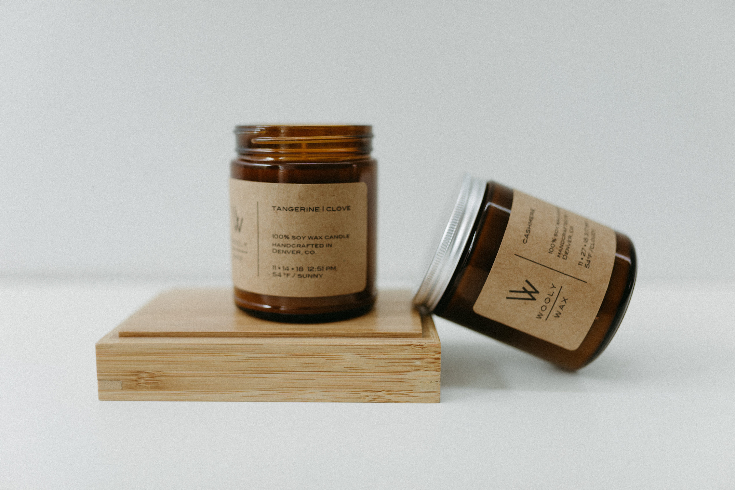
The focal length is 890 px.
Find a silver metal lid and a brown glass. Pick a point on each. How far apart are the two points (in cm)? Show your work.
Silver metal lid: pixel (452, 243), depth ≈ 41.7 cm
Brown glass: pixel (511, 336), depth ≈ 43.6 cm
Difference in the image plane ≈ 5.5 cm
Depth difference = 43.6 − 41.7 = 1.9 cm
Straight-line distance = √(difference in the image plane² + depth difference²) = √(5.5² + 1.9²) = 5.8 cm
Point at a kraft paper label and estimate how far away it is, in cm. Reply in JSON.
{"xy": [549, 272], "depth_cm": 42.1}
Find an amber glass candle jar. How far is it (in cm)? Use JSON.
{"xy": [531, 275], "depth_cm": 42.0}
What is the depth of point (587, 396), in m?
0.430
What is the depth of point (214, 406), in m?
0.418
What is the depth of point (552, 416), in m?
0.408
